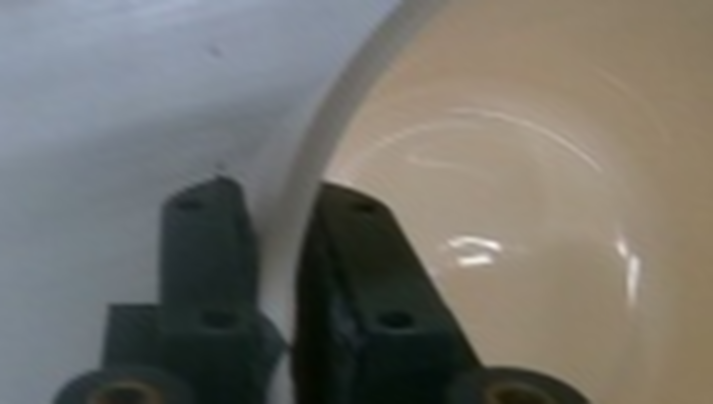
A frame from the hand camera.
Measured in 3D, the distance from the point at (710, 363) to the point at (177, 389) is 14 cm.
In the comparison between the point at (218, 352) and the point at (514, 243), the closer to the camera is the point at (218, 352).
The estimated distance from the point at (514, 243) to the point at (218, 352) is 12 cm.
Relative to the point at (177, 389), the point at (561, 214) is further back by 12 cm.
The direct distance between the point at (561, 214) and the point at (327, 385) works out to 11 cm.
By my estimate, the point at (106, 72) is 21 cm from the camera.
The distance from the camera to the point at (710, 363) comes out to 18 cm.
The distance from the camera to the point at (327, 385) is 9 cm.
